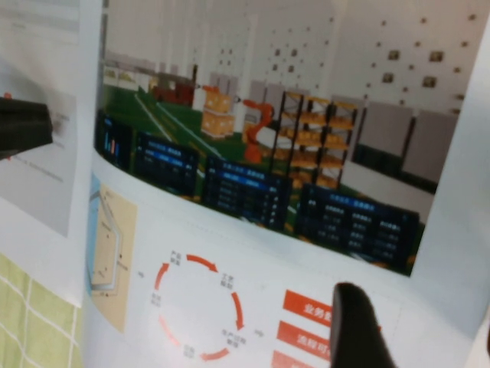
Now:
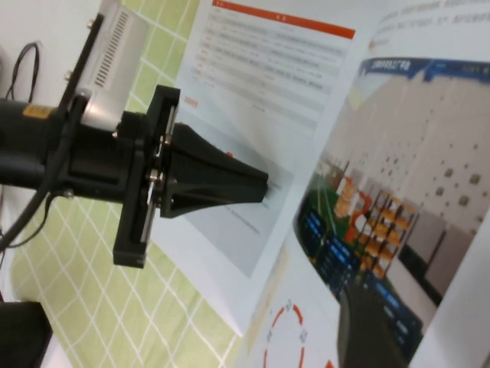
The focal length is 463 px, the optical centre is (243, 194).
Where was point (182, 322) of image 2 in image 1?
[22, 310]
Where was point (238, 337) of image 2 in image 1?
[78, 309]
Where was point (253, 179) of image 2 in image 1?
[25, 114]
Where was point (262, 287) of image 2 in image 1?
[83, 242]
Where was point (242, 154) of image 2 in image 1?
[19, 90]
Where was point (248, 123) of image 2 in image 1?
[13, 48]
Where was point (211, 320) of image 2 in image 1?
[48, 298]
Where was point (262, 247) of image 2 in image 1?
[71, 196]
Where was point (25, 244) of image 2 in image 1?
out of view
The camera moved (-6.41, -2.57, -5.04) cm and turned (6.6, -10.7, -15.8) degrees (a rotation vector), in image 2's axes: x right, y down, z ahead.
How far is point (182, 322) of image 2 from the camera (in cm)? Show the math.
Match in image 1: (22, 310)
Lens distortion: small
Without the rotation = (22, 310) rotated by (-6.6, 10.7, 15.8) degrees = (87, 306)
Shift in x = 87 - 182 = -95 px
Pixels from centre = 87 - 243 = -156 px
Depth = (focal length · move right - pixels from centre · move ahead) / shift = (463 · (-6.41) - (-156) · (-5.04)) / (-95) = (-2967.83 - 786.24) / (-95) = -3754.07 / (-95) = 39.5 cm
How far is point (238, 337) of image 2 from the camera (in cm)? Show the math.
Match in image 1: (78, 309)
Lens distortion: small
Without the rotation = (78, 309) rotated by (-6.6, 10.7, 15.8) degrees = (135, 322)
Shift in x = 135 - 238 = -103 px
Pixels from centre = 135 - 243 = -108 px
Depth = (focal length · move right - pixels from centre · move ahead) / shift = (463 · (-6.41) - (-108) · (-5.04)) / (-103) = (-2967.83 - 544.32) / (-103) = -3512.15 / (-103) = 34.1 cm
